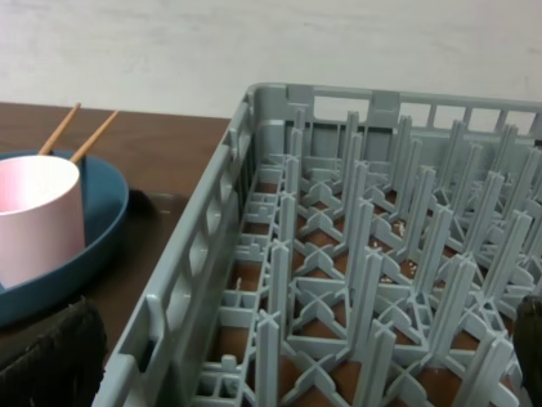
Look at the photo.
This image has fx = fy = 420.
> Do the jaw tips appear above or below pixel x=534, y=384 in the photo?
Above.
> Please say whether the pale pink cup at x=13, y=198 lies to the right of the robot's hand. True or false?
False.
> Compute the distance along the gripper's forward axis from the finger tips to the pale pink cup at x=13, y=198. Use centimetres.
19.7
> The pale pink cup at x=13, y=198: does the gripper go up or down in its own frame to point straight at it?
down
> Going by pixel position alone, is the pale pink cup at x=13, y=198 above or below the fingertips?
Above.
